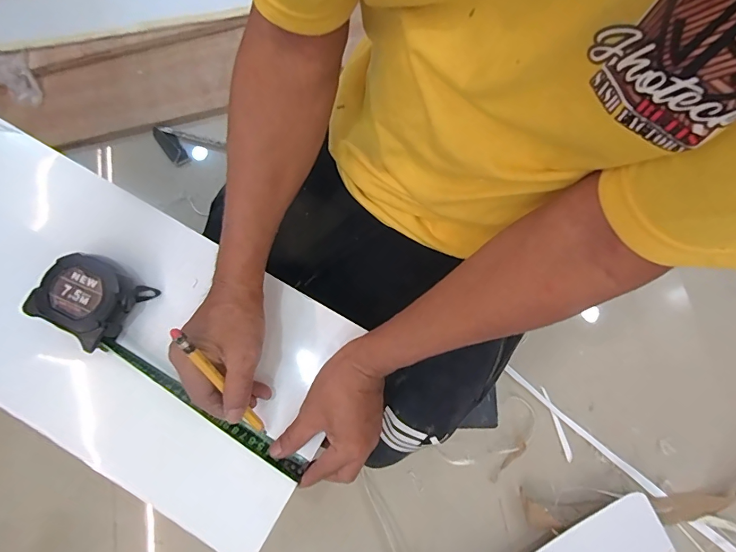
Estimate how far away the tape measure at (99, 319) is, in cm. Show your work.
Edges: (32, 290), (309, 462)
True span ≈ 32.6 cm
Span in the image = √((309 − 32)² + (462 − 290)²) = 326 px
Focal length ≈ 420 px
Depth = focal length × true span ÷ span in the image = 420 × 32.6 ÷ 326 = 42.0 cm
